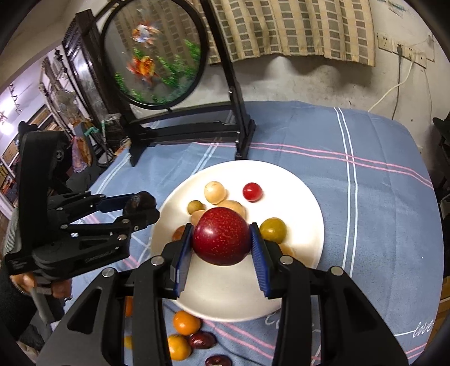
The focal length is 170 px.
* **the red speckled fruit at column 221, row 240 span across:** 3.7cm
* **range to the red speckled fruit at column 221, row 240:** 9.6cm
